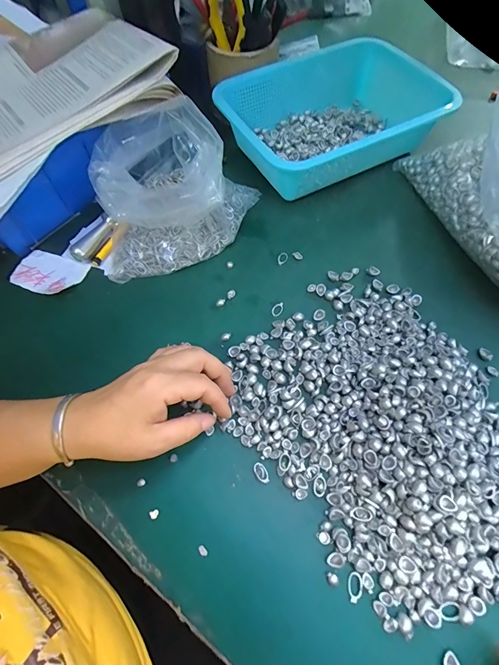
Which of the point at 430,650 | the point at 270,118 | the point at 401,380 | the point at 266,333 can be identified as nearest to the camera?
the point at 430,650

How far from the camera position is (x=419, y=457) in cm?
27.4

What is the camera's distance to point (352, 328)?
0.35 meters

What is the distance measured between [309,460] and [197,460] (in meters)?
0.10

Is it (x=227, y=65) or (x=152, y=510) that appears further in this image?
(x=227, y=65)

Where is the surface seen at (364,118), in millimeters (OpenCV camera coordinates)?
(166, -308, 496)

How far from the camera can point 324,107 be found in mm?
502

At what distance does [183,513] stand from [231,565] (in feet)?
0.17

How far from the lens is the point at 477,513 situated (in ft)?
0.85

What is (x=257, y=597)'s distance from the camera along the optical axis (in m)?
0.25

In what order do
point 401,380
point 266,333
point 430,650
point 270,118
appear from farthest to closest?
point 270,118 → point 266,333 → point 401,380 → point 430,650

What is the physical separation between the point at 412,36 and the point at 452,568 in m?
0.80

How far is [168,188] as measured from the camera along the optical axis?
1.055 feet

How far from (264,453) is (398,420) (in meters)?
0.12

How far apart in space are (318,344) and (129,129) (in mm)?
313

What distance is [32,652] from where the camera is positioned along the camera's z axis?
7.43 inches

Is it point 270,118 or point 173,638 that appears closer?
point 173,638

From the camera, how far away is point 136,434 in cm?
24.7

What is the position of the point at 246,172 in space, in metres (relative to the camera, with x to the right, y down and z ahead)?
(-0.004, -0.217, 0.467)

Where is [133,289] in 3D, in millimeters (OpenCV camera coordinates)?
(-137, -50, 406)

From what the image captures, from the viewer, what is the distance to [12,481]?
0.27m

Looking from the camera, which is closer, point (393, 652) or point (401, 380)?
point (393, 652)

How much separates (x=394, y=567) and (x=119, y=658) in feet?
0.69
